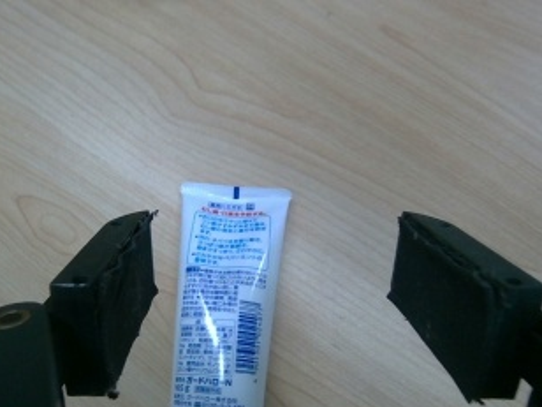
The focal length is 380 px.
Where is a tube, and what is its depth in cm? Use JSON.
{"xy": [229, 298], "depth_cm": 18.3}
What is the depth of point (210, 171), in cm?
22.5
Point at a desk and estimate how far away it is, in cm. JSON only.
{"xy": [414, 97], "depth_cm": 23.5}
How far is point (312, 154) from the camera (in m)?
0.226
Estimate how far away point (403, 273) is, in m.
0.095
